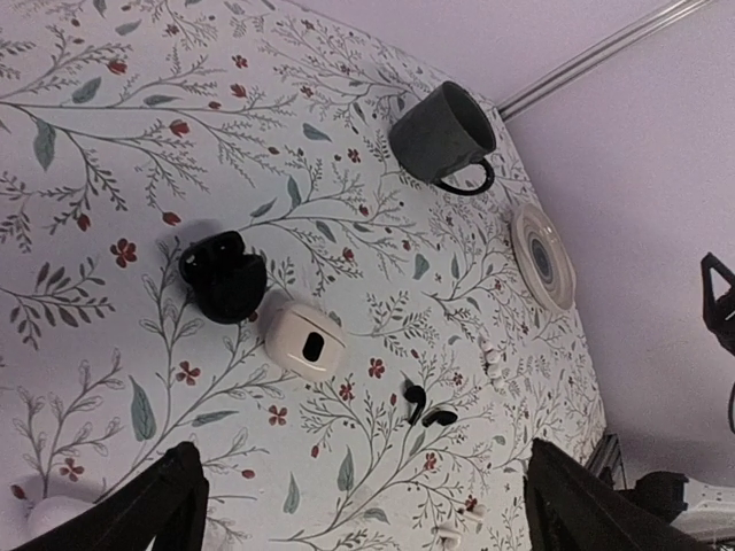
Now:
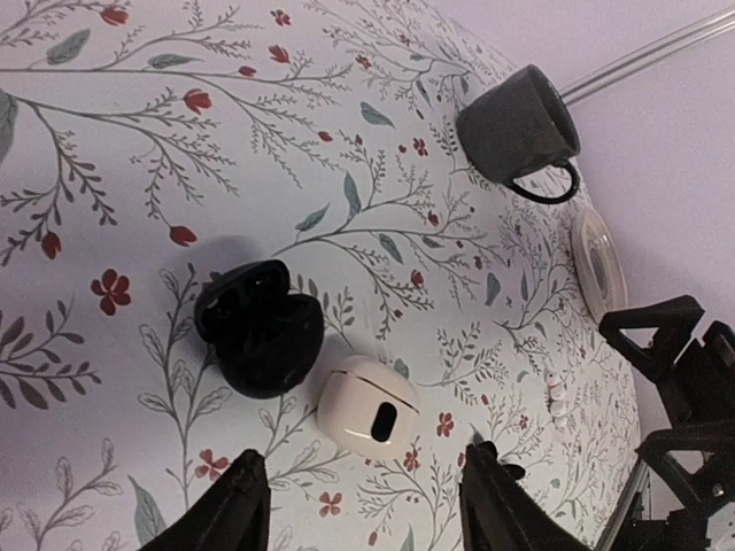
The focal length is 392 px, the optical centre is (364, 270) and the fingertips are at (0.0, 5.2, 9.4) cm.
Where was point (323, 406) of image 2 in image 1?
[269, 337]
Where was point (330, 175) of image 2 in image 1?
[277, 178]
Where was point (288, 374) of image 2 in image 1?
[239, 303]
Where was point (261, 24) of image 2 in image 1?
[224, 68]
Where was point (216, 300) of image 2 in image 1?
[193, 256]
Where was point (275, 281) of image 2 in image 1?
[234, 247]
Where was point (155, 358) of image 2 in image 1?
[152, 296]
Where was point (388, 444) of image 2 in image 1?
[322, 370]
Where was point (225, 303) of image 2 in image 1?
[199, 260]
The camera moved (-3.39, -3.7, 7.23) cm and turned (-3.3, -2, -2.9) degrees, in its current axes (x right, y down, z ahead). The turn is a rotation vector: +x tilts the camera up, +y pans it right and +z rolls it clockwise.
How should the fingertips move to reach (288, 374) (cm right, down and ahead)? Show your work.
In image 1: (239, 303)
Lens distortion: small
Without the rotation = (239, 303) rotated by (3.3, 2, 2.9) degrees = (253, 274)
Shift in y = 274 − 374 = -100 px
Pixels from centre = 274 − 270 = 4 px
Depth = (focal length × move down − pixels from centre × move ahead) / shift = (392 × (-3.7) − 4 × 7.23) / (-100) = (-1450.4 − 28.92) / (-100) = -1479.32 / (-100) = 14.8 cm
Right of the camera ≈ -2.9 cm
Down from the camera ≈ 4.1 cm
From the fingertips = (right, down, depth) − fingertips = (-2.9, 4.1, 14.8) − (0.0, 5.2, 9.4) = (-2.9, -1.1, 5.4) cm
Would closing now pinch that exact spot? no
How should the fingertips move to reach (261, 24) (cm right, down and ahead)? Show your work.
In image 1: (224, 68)
Lens distortion: too large to triangulate
Depth by eye ≈ 21.6 cm
Right of the camera ≈ -6.7 cm
Down from the camera ≈ -16.1 cm
From the fingertips = (right, down, depth) − fingertips = (-6.7, -16.1, 21.6) − (0.0, 5.2, 9.4) = (-6.7, -21.3, 12.2) cm
Would closing now pinch that exact spot? no
